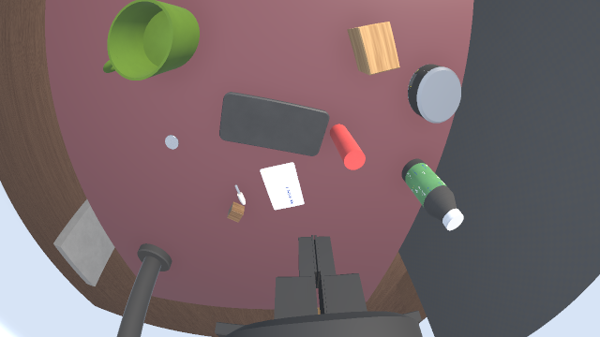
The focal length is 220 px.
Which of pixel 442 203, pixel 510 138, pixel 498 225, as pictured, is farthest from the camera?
pixel 498 225

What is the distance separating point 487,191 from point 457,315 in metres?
0.371

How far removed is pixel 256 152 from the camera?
324 mm

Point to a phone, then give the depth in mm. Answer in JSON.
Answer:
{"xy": [272, 124], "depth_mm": 295}

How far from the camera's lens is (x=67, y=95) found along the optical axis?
0.746ft

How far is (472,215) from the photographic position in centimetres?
46.5

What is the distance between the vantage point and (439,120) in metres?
0.279

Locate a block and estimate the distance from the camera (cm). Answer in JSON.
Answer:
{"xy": [374, 48], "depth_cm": 21.7}

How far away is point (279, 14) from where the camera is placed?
228mm

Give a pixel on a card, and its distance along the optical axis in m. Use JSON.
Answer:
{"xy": [282, 185], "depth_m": 0.358}

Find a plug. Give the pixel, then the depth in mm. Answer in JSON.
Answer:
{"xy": [240, 196], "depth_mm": 353}

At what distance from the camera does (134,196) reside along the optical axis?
0.348 meters

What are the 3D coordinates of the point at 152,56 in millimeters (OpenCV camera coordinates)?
(-198, -151, 230)

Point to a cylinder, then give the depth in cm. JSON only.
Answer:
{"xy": [347, 147], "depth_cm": 25.2}

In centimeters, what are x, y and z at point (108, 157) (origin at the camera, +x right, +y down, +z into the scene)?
(-34.6, -1.9, 30.1)

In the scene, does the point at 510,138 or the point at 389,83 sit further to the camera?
the point at 510,138

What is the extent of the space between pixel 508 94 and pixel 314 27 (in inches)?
18.32

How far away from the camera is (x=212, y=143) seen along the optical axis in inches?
12.23

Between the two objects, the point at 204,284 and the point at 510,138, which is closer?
the point at 510,138

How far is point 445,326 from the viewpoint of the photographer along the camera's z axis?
18.50 inches

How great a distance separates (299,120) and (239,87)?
91 millimetres

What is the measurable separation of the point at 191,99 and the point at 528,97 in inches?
24.80

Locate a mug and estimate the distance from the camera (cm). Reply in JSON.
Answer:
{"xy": [150, 39], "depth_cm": 21.7}
